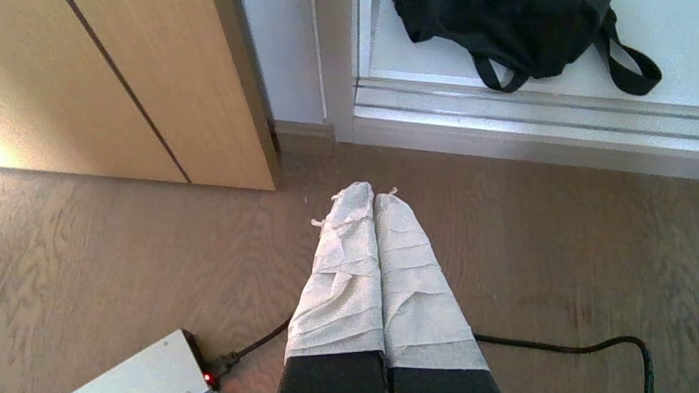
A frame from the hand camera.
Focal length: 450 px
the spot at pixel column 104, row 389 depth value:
60.6 centimetres
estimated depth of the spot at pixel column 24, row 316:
71.0 centimetres
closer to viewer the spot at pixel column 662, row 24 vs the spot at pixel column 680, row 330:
The spot at pixel column 680, row 330
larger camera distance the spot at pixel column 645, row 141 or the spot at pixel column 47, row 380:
The spot at pixel column 645, row 141
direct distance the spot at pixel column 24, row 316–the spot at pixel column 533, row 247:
85.6 centimetres
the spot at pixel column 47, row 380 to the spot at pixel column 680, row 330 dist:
98.2 centimetres
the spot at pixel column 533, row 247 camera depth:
76.5 centimetres
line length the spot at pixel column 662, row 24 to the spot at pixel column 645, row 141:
26.5 centimetres
